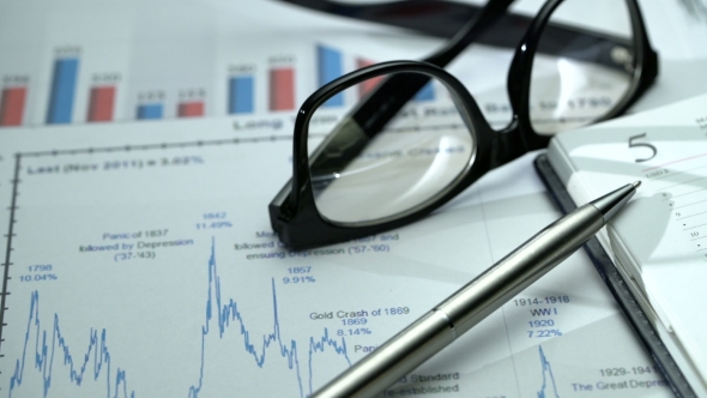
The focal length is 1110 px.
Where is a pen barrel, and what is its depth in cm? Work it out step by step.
Pixel: (520, 267)
Opposite edges: (449, 319), (599, 211)
Size in pixels = sqrt((599 - 449)**2 + (319 - 211)**2) = 185 px
Physical size ~ 4.7 cm
Depth = focal length * physical size / size in pixels = 1110 * 4.7 / 185 = 28.2 cm
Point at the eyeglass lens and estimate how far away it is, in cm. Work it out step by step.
Pixel: (390, 157)
Opposite edges: (314, 193), (464, 122)
Size in pixels = sqrt((464 - 314)**2 + (193 - 122)**2) = 166 px
Physical size ~ 4.9 cm
Depth = focal length * physical size / size in pixels = 1110 * 4.9 / 166 = 32.8 cm
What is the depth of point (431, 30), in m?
0.376
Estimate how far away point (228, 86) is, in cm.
35.9
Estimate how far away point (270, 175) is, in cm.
33.2
